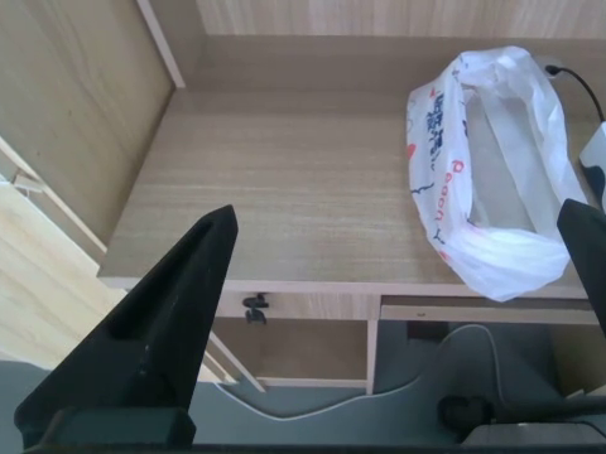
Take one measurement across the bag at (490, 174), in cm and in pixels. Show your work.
True size ≈ 18.4 cm
Opposite edges: (413, 194), (566, 155)
Apparent size = √((566 − 413)² + (194 − 155)²) = 158 px
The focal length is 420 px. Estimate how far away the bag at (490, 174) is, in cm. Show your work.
Distance from the camera = focal length × true size ÷ apparent size = 420 × 18.4 ÷ 158 = 48.9 cm
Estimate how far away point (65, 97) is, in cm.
43.0
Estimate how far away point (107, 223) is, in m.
0.510
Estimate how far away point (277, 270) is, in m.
0.452
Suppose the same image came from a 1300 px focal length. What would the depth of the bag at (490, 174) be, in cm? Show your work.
Distance from the camera = focal length × true size ÷ apparent size = 1300 × 18.4 ÷ 158 = 151.4 cm
